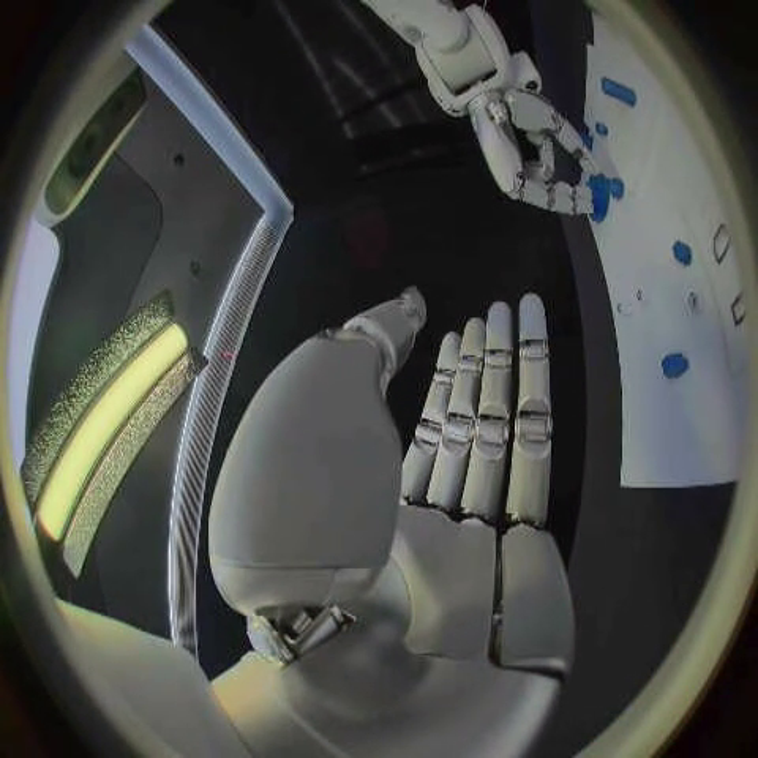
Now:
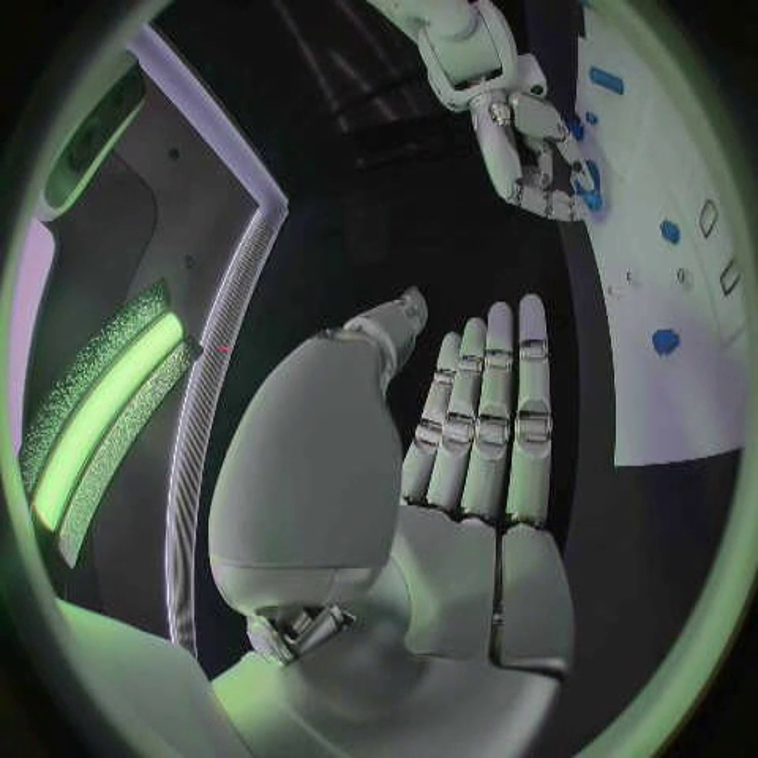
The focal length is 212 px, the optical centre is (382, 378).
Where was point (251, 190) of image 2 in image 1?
[256, 196]
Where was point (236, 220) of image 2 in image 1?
[240, 226]
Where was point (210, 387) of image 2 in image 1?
[213, 397]
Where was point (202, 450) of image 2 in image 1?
[206, 459]
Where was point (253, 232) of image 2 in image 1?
[257, 239]
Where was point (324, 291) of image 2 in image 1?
[328, 298]
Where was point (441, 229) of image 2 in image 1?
[445, 237]
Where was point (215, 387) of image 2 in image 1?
[218, 397]
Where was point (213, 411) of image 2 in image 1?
[217, 420]
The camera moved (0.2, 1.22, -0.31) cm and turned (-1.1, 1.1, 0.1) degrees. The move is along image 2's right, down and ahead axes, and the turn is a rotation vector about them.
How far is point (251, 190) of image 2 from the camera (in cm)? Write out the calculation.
Same point in image 1: (256, 196)
Lens distortion: too large to triangulate
Depth by eye ~ 113.1 cm
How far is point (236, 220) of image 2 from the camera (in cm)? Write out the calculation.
Same point in image 1: (240, 226)
Lens distortion: too large to triangulate
Depth by eye ~ 112.6 cm
